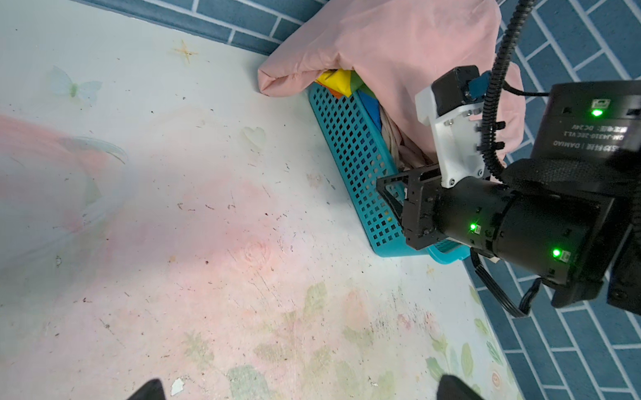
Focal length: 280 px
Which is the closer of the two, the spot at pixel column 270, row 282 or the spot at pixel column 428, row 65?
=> The spot at pixel column 270, row 282
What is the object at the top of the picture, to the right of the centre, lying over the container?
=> It is a large piece of pink cloth.
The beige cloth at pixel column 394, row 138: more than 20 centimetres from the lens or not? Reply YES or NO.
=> YES
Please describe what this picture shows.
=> A black robotic arm with green indicator lights is positioned at a teal plastic basket of fabrics, with a pink cloth on top, on a worn white surface with faded floral patterns above a blue-grey floor with a brick-like pattern.
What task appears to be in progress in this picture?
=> A robotic arm appears to be handling a basket filled with cloth items.
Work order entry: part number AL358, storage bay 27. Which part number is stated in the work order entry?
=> Part number AL358
